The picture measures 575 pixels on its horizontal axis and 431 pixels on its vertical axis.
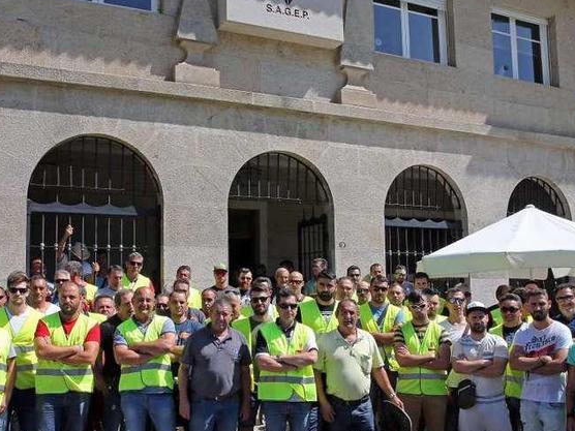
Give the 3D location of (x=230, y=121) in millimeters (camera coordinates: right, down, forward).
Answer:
(-835, -1365, 10672)

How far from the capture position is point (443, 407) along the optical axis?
6816 millimetres

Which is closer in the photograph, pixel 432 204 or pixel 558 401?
pixel 558 401

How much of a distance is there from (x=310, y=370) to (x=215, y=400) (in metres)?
0.84

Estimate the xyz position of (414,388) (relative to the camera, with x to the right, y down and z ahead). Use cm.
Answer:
(118, 162, 689)

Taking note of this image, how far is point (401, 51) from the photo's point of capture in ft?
41.9

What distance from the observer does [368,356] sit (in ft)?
20.7

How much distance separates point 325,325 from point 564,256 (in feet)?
8.57

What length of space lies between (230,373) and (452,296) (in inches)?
103

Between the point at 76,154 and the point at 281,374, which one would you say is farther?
the point at 76,154

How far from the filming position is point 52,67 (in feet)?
31.0

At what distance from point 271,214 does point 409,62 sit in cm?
461

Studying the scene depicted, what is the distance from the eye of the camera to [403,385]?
22.9 ft

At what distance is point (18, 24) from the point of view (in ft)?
30.7

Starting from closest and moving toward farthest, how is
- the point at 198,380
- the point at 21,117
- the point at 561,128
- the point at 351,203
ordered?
1. the point at 198,380
2. the point at 21,117
3. the point at 351,203
4. the point at 561,128

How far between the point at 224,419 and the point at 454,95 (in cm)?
859

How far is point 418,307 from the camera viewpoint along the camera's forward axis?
6.98m

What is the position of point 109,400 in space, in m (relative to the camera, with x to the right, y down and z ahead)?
(-1.57, 1.63, 6.39)

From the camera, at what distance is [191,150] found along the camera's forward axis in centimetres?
1035

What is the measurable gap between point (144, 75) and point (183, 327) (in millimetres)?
4618

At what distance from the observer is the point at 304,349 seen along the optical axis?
6.19 meters

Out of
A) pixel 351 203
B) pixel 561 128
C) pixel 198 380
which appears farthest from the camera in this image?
pixel 561 128

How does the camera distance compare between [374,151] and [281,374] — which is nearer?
[281,374]
